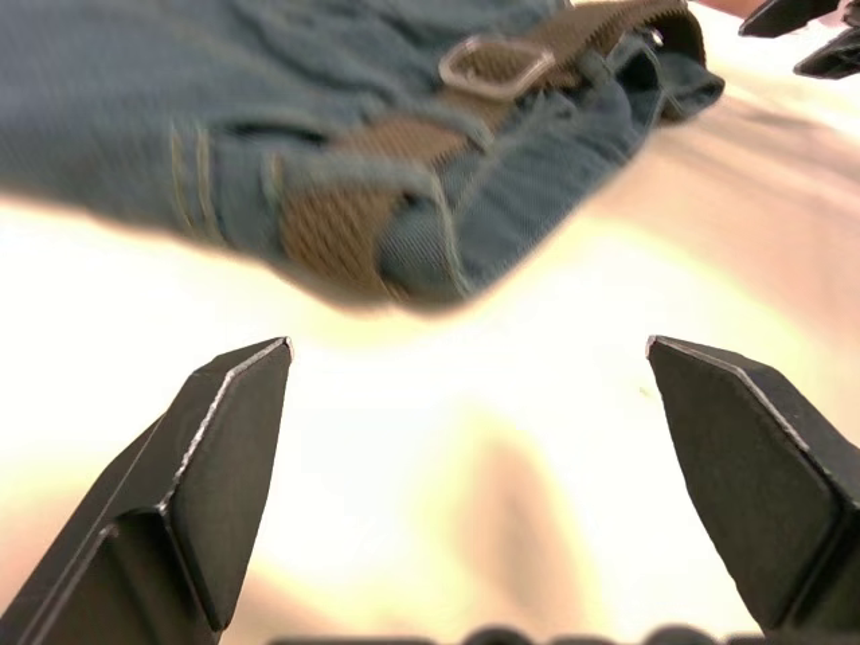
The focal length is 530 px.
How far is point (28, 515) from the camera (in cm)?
10.4
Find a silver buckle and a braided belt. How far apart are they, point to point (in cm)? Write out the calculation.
Silver buckle: at (542, 57), depth: about 24.1 cm
Braided belt: at (332, 225), depth: about 15.3 cm
Gap in the image plane: about 12.4 cm
Depth gap = 24.1 - 15.3 = 8.8 cm
Total distance = sqrt(gap in the image plane^2 + depth gap^2) = sqrt(12.4^2 + 8.8^2) = 15.2 cm
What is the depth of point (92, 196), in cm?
16.3
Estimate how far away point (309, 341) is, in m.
0.15
